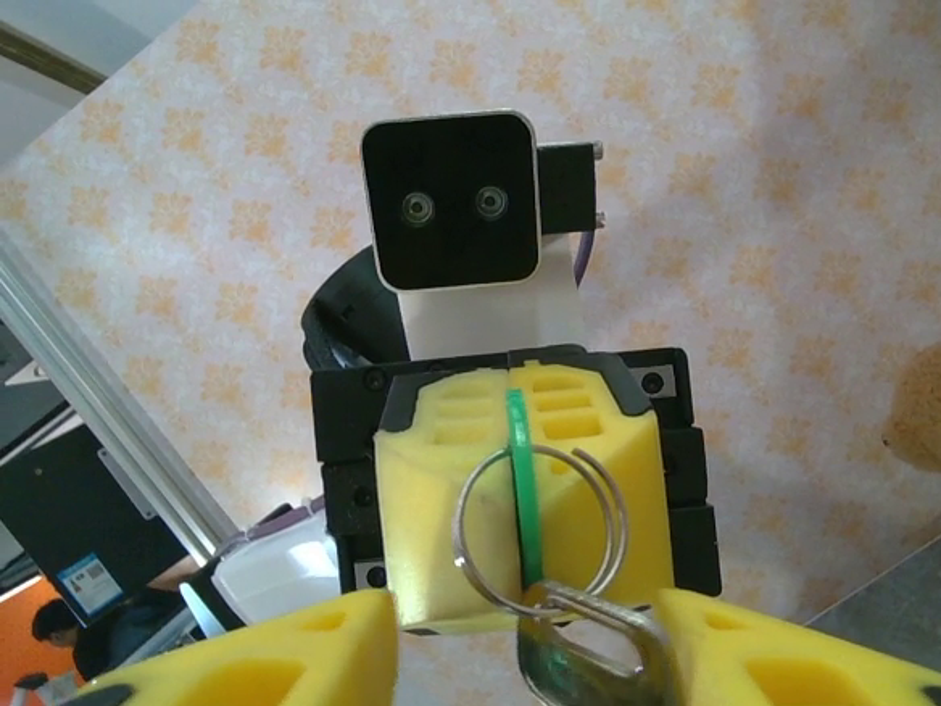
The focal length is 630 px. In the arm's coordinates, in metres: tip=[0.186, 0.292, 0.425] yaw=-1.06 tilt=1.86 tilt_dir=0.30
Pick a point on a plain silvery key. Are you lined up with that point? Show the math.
Plain silvery key: at (611, 703)
Going straight down, the gripper lands at: (524, 618)
Error right in the image: about 0.007 m
Error up in the image: about -0.014 m
Image right, in the arm's axes = (cos(yaw), sin(yaw)) = (cos(-1.06), sin(-1.06)) = (0.489, -0.872)
Image up, in the arm's axes = (-sin(yaw), cos(yaw)) = (0.872, 0.489)
Move = error right * image right + error up * image up = 0.007 * (0.489, -0.872) + (-0.014) * (0.872, 0.489) = (-0.009, -0.013) m
New position = tip + move = (0.186, 0.292) + (-0.009, -0.013) = (0.177, 0.279) m
Length of the move = sqrt((-0.009)^2 + (-0.013)^2) = 0.016 m
Lined up (within 0.02 m)? 0.016 < 0.02, so yes
